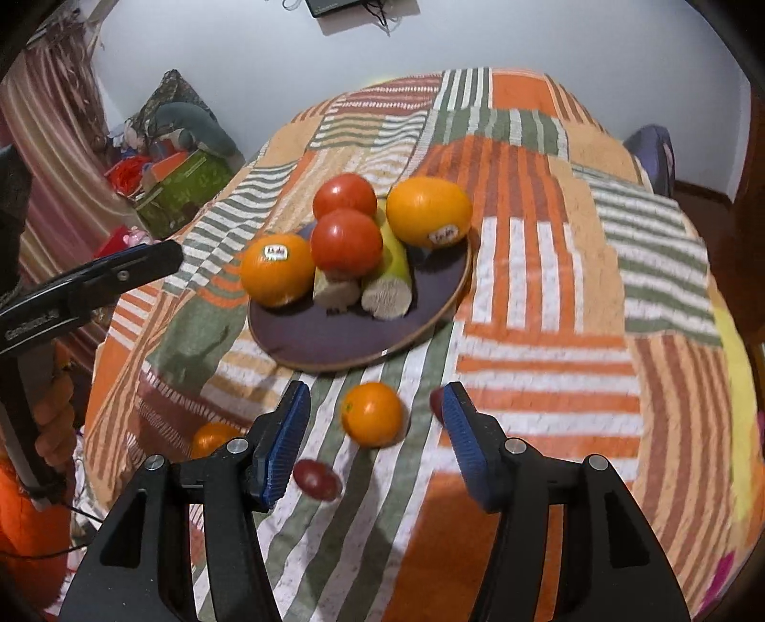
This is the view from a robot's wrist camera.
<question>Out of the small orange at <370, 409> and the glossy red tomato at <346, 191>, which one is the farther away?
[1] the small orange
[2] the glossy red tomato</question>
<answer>2</answer>
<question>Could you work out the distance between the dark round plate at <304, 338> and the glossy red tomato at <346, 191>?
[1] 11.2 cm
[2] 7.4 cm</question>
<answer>1</answer>
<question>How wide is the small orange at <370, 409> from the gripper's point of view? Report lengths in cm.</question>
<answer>3.2 cm</answer>
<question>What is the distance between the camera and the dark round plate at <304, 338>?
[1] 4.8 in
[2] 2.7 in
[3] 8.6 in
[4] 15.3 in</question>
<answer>3</answer>
